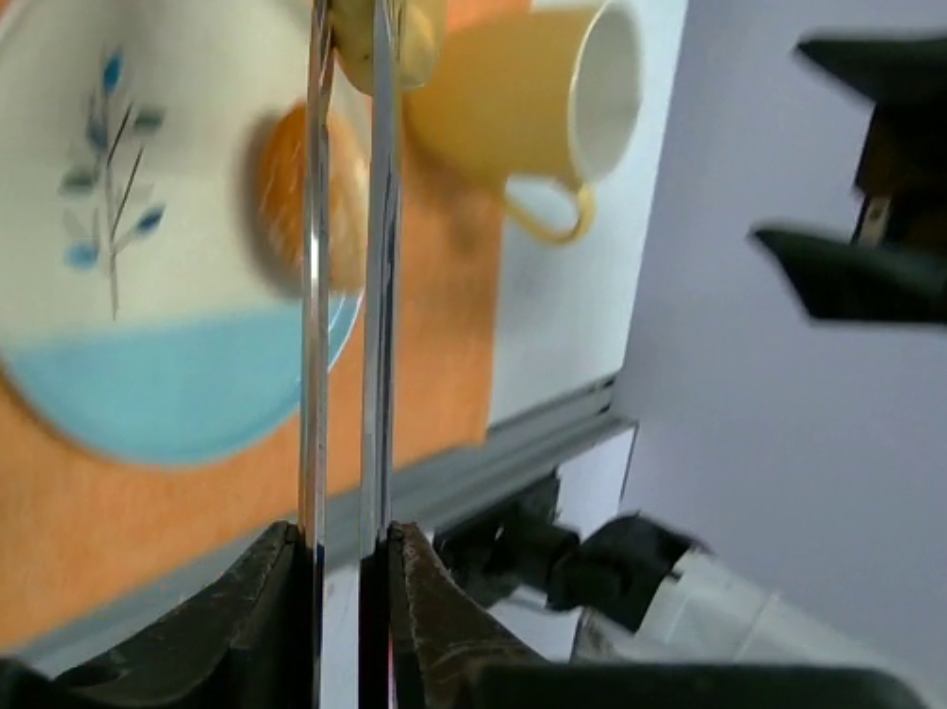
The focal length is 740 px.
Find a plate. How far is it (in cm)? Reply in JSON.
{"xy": [136, 308], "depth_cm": 29.6}
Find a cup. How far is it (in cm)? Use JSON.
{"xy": [534, 91], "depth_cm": 33.9}
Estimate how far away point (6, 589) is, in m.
0.287
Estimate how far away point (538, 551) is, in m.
0.600
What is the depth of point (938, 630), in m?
0.709
